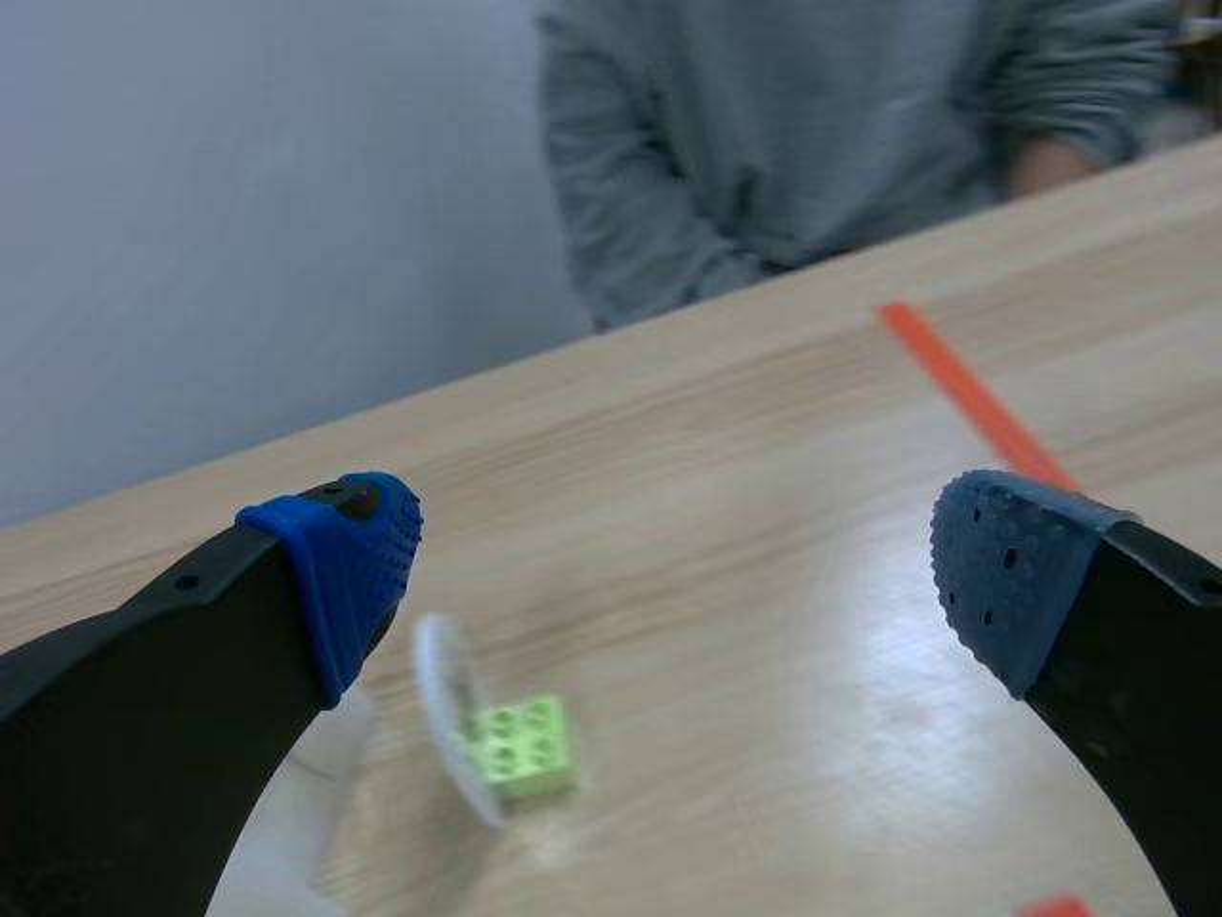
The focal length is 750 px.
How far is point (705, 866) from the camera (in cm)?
27.7
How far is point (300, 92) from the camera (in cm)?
65.1
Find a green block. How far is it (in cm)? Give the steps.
Location: (524, 749)
Edge pixels: (515, 706), (533, 796)
Size in the image = √((533 − 515)² + (796 − 706)²) = 92 px
True size ≈ 3.6 cm
Depth = focal length × true size ÷ size in the image = 750 × 3.6 ÷ 92 = 29.3 cm
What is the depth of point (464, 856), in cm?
29.9
